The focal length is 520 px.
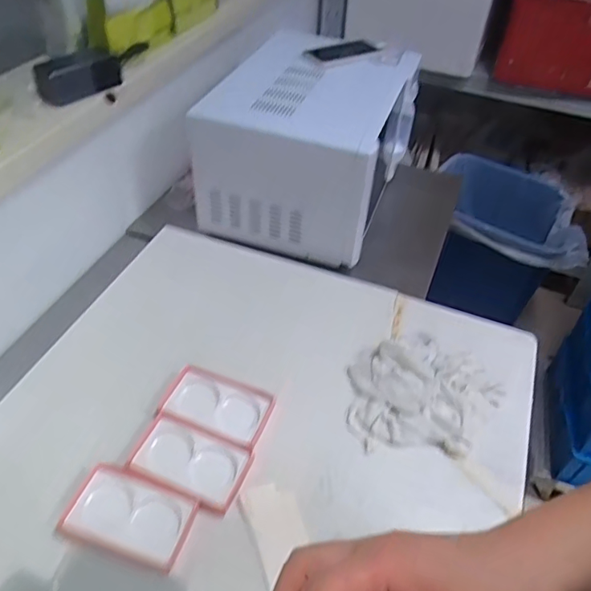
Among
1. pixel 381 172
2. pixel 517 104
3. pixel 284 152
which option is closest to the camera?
pixel 284 152

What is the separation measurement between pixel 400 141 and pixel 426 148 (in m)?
0.909

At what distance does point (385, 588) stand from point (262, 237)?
0.761 meters

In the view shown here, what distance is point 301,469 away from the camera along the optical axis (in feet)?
2.227

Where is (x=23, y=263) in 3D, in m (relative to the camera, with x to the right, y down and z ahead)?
(-0.471, -0.055, 0.898)

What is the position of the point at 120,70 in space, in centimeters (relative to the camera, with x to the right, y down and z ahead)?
(-28.3, -36.3, 83.5)

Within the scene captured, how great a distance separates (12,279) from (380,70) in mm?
782

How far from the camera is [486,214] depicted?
1.485m

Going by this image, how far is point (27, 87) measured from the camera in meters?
0.764

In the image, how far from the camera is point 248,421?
706 mm

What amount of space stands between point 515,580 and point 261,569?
396 mm

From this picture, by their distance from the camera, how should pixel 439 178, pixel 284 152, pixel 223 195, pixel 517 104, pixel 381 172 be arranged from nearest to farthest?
pixel 284 152 < pixel 223 195 < pixel 381 172 < pixel 439 178 < pixel 517 104

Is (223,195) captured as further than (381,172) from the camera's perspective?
No

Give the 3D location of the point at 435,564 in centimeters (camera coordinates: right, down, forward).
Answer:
(7.6, 14.5, 28.0)

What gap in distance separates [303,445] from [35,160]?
1.958ft

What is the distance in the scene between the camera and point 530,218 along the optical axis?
155.7cm

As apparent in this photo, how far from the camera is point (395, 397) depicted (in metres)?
0.738

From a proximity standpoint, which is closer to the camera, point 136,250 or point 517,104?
point 136,250

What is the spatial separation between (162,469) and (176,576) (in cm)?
12.7

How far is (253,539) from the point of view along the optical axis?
619mm

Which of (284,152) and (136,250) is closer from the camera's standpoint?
(284,152)

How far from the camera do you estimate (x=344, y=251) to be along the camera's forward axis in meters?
0.949

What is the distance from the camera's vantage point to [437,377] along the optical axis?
771 millimetres
